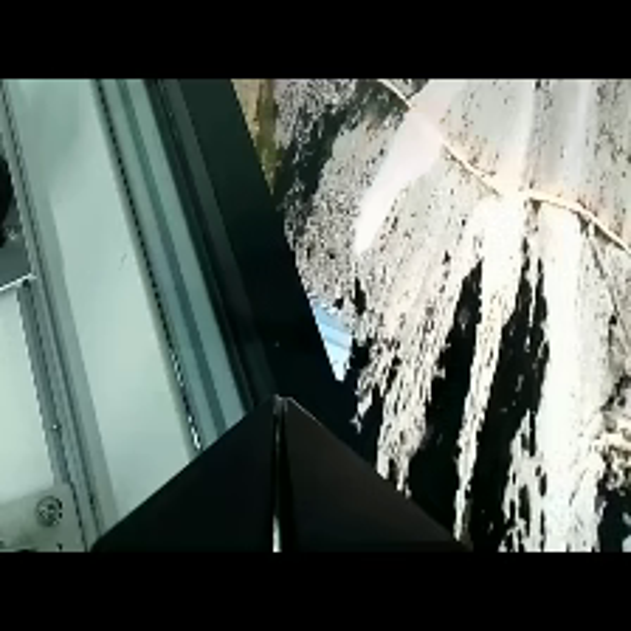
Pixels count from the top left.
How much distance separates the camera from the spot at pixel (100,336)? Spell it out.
Forty-nine centimetres.
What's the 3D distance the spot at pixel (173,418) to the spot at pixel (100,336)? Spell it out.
Nine centimetres.
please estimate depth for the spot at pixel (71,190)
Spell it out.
Fifty-four centimetres.
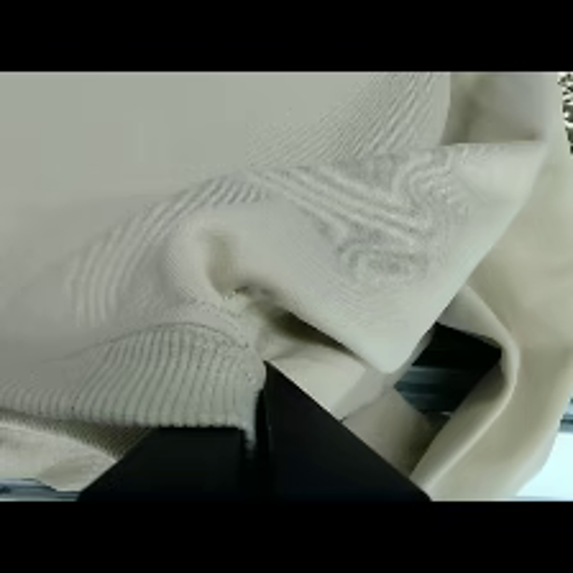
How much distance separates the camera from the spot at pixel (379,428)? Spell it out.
Forty-five centimetres.
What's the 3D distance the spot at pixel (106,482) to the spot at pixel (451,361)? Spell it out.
Thirty-six centimetres.
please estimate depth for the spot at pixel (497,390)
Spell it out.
Thirty-nine centimetres.
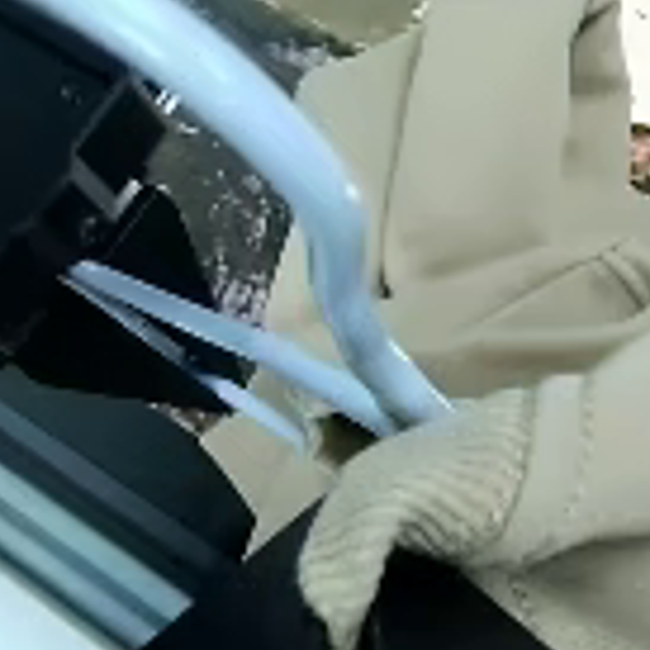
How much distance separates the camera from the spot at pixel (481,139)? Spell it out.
Forty-one centimetres.
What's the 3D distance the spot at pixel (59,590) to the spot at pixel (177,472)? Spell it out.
Nine centimetres.
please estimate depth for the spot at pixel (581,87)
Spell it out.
Forty-five centimetres.
